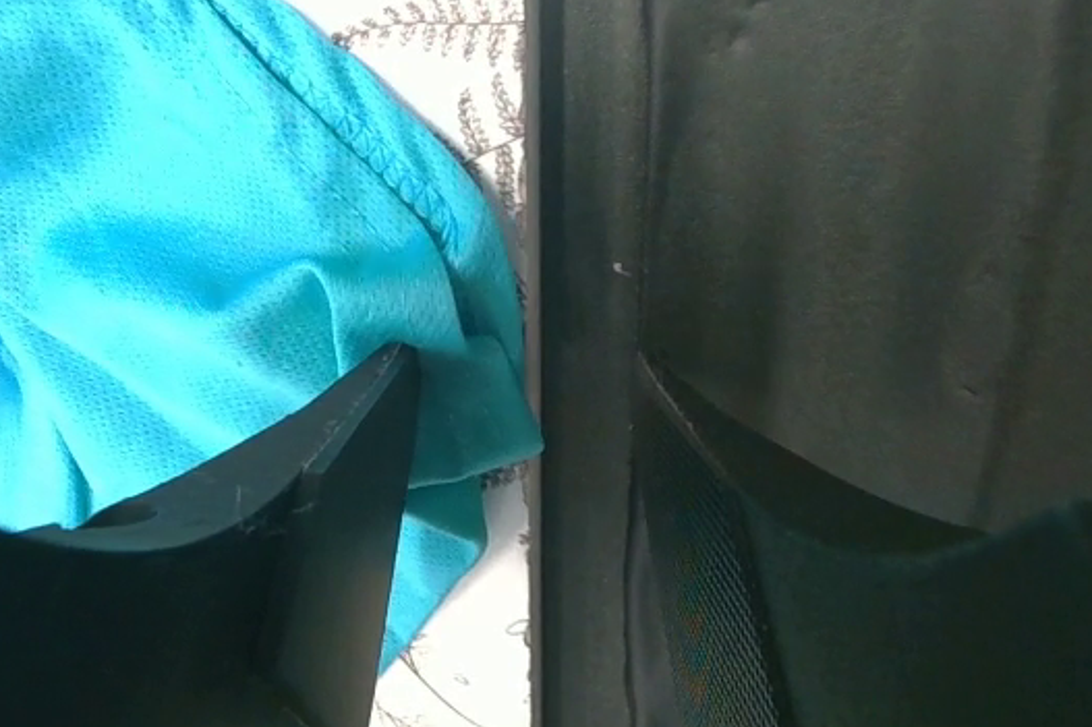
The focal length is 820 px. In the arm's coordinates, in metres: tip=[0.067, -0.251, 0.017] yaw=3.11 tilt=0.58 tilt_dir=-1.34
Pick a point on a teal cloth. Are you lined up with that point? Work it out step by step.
Teal cloth: at (160, 214)
Going straight down, the gripper lands at: (517, 366)
Offset right in the image ≈ -0.065 m
Offset up in the image ≈ 0.027 m
Image right, in the arm's axes = (cos(yaw), sin(yaw)) = (cos(3.11), sin(3.11)) = (-1.000, 0.032)
Image up, in the arm's axes = (-sin(yaw), cos(yaw)) = (-0.032, -1.000)
Move = offset right × image right + offset up × image up = -0.065 × (-1.000, 0.032) + 0.027 × (-0.032, -1.000) = (0.064, -0.029) m
Goal = tip + move = (0.067, -0.251) + (0.064, -0.029) = (0.131, -0.280) m
Distance to move = √(0.064² + (-0.029)²) = 0.070 m
Lined up (within 0.02 m)? 0.070 ≥ 0.02, so no
